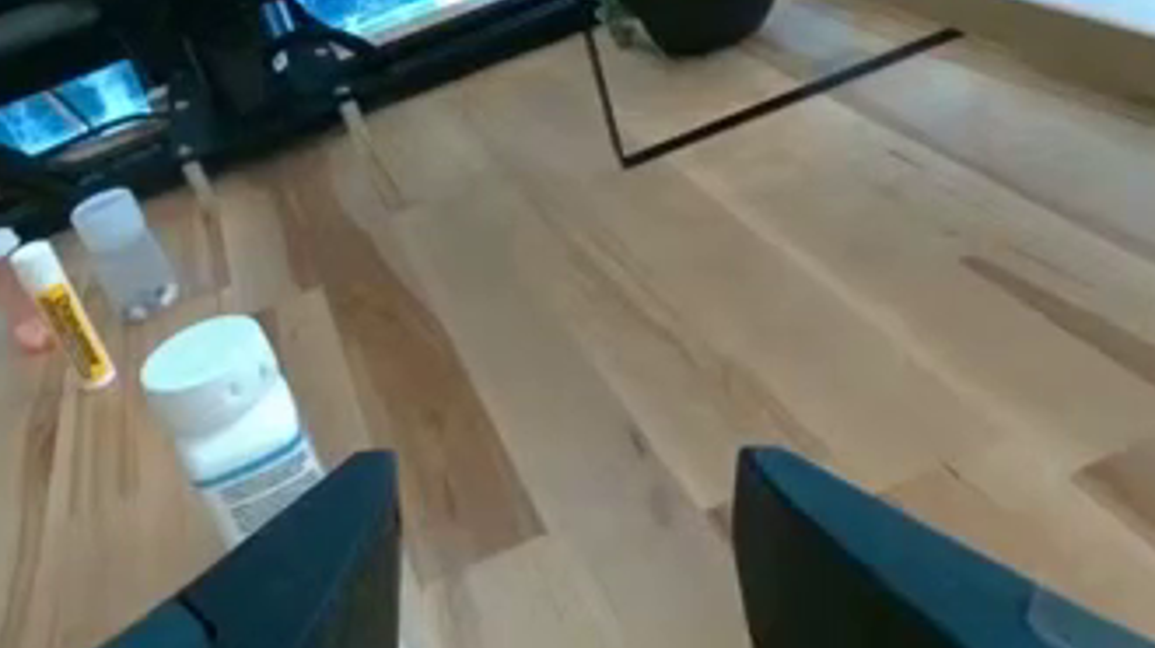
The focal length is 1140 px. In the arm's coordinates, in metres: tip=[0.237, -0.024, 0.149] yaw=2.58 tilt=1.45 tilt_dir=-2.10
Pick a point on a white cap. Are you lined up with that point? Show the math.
White cap: at (211, 369)
Spot straight below the gripper: below the image
Error right in the image ≈ -0.116 m
Error up in the image ≈ 0.200 m
Image right, in the arm's axes = (cos(yaw), sin(yaw)) = (cos(2.58), sin(2.58)) = (-0.846, 0.533)
Image up, in the arm's axes = (-sin(yaw), cos(yaw)) = (-0.533, -0.846)
Move = error right × image right + error up × image up = -0.116 × (-0.846, 0.533) + 0.200 × (-0.533, -0.846) = (-0.008, -0.231) m
Goal = tip + move = (0.237, -0.024) + (-0.008, -0.231) = (0.229, -0.255) m
Distance to move = √((-0.008)² + (-0.231)²) = 0.231 m
Lined up (within 0.02 m)? 0.231 ≥ 0.02, so no
